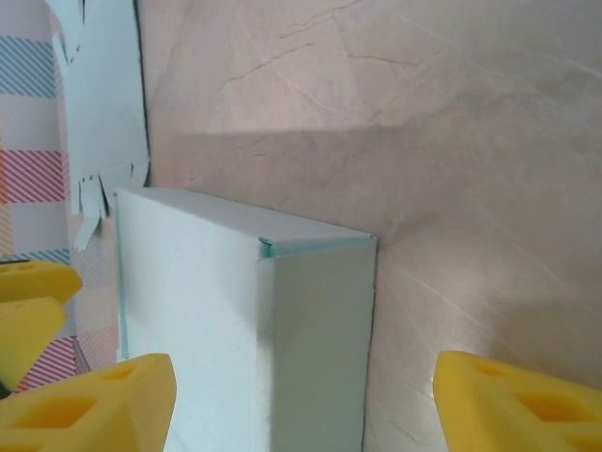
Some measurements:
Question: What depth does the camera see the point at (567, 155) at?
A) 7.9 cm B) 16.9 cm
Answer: A

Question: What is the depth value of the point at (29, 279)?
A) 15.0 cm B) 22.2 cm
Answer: B

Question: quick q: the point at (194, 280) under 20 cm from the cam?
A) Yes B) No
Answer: A

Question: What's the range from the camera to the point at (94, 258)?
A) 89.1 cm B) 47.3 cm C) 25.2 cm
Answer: B

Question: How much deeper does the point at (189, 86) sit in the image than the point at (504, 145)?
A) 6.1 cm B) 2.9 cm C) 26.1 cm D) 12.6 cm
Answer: D

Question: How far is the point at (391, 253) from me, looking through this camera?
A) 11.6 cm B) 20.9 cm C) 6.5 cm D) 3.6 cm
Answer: A

